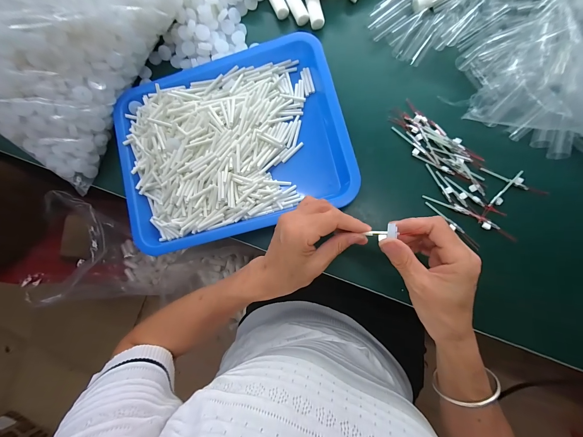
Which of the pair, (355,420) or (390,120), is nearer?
(355,420)

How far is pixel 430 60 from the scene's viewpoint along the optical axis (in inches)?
14.28

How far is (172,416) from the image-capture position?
234 millimetres

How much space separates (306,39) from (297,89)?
0.207 feet

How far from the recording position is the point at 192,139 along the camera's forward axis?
0.36 meters

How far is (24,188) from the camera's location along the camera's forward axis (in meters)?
0.66

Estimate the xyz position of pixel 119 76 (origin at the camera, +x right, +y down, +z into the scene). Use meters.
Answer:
(-0.258, -0.214, 0.378)

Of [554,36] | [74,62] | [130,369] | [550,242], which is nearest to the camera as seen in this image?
[130,369]

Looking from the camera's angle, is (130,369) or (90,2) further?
(90,2)

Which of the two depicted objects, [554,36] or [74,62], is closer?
[554,36]

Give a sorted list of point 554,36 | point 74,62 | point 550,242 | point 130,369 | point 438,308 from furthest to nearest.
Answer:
point 550,242 > point 74,62 > point 554,36 > point 130,369 > point 438,308

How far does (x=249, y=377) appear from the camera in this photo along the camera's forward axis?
251 mm

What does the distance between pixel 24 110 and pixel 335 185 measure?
0.43 m

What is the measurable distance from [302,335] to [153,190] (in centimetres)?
31.7

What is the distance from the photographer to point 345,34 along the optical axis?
0.40 m

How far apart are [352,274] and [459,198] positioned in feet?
0.57

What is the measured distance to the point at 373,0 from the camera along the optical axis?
382 mm

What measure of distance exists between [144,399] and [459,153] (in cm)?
45.7

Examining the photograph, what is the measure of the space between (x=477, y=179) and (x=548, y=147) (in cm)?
8.9

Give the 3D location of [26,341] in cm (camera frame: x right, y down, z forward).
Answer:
(-136.2, 63.2, 129.2)

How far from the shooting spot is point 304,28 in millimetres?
394

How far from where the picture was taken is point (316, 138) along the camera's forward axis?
37.0 cm

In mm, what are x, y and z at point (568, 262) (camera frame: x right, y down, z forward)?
(387, 62, 351)
